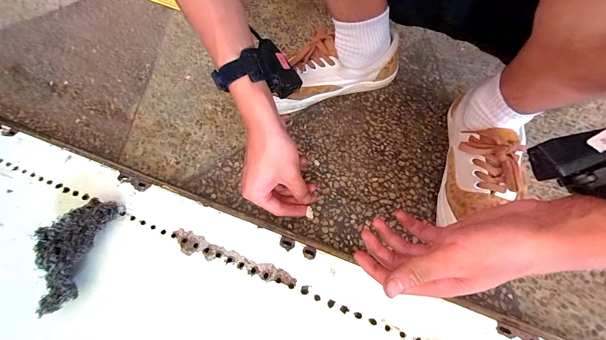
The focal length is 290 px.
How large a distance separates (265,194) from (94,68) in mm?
463

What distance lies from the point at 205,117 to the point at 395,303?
0.390 meters

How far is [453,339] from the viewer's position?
296 mm

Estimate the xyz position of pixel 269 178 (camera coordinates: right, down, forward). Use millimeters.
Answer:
(-38, 10, 329)

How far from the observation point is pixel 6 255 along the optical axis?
360 millimetres

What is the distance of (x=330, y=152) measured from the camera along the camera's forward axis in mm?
441

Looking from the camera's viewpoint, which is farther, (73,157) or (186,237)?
(73,157)

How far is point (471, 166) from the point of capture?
0.347m

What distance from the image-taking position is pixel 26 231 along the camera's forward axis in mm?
367

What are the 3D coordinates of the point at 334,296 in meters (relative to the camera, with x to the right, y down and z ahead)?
(0.035, 0.142, 0.321)

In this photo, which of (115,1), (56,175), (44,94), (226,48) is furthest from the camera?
(115,1)

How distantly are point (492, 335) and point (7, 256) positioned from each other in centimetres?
57.2

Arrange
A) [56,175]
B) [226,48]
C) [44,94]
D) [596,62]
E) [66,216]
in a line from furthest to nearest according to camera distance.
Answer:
[44,94] > [56,175] > [66,216] > [226,48] > [596,62]

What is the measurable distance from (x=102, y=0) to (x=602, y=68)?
848 mm

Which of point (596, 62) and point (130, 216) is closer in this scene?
point (596, 62)

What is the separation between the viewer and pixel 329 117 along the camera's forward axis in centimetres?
47.6

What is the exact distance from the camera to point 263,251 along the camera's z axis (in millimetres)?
345

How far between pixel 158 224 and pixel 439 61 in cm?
54.1

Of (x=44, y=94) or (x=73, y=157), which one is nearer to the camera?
(x=73, y=157)

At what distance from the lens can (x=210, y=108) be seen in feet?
1.605

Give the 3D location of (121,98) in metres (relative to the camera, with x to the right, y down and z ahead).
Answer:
(-0.321, -0.127, 0.508)

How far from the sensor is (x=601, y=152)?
8.04 inches

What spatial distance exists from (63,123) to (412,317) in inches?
23.70
